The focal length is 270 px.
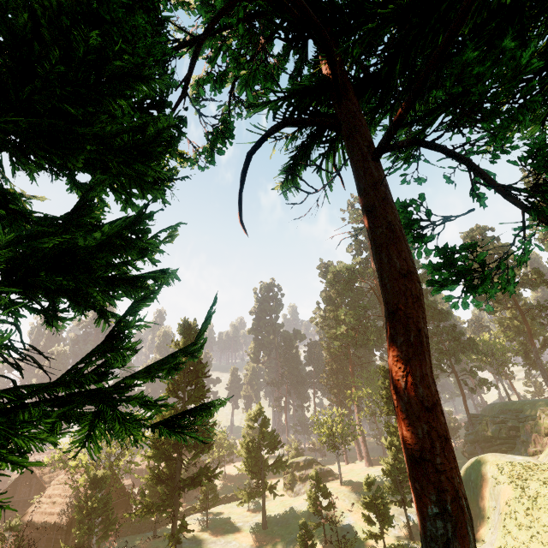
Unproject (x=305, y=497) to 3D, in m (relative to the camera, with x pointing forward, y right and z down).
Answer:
(39.56, 4.51, 32.33)

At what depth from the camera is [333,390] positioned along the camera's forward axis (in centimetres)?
6134

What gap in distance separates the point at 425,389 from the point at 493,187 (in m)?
4.66

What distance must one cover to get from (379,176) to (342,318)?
5134 cm

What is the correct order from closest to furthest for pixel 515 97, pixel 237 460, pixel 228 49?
pixel 515 97
pixel 228 49
pixel 237 460

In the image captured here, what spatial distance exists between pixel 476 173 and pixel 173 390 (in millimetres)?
31709

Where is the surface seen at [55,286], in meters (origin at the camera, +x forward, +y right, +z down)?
(4.23, -3.37, 0.19)

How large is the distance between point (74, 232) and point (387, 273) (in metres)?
4.67

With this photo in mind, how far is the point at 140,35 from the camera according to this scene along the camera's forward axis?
13.9 ft

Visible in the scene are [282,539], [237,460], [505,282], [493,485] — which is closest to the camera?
[505,282]

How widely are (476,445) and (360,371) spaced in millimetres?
23156

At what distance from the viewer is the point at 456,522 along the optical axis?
2867 mm

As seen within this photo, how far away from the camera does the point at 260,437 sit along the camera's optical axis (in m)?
36.2

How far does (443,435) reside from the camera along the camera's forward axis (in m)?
3.22

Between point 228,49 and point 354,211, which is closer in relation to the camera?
point 228,49

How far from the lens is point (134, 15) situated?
19.7ft

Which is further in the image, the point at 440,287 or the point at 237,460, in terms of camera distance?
the point at 237,460

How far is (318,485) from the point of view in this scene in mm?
30016

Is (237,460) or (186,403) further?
(237,460)

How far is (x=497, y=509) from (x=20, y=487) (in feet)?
205

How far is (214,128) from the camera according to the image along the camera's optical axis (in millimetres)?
6727

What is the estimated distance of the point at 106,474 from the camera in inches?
1100

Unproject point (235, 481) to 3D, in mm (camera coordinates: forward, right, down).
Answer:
(55375, -7701, 41964)
